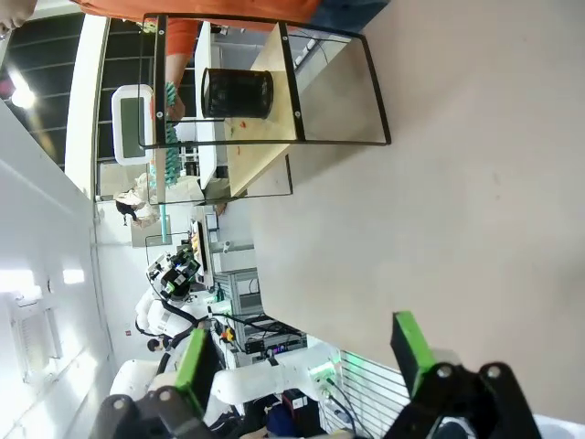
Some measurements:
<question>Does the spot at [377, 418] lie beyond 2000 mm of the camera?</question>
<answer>No.</answer>
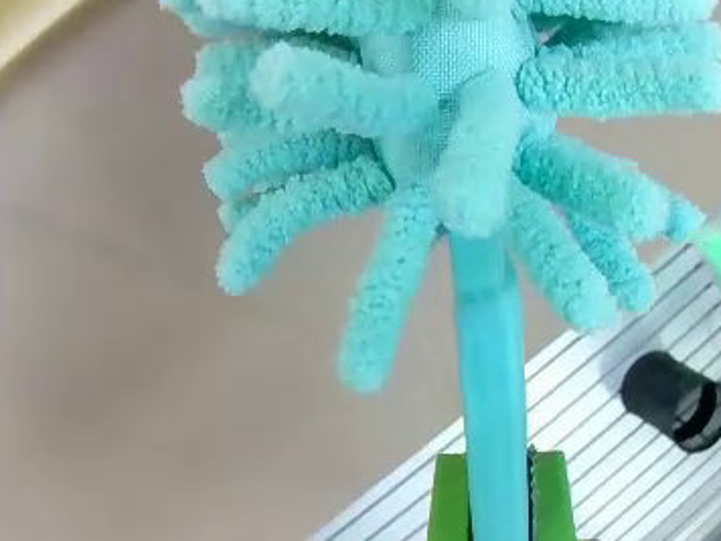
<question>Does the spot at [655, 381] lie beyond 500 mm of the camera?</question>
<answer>Yes.</answer>
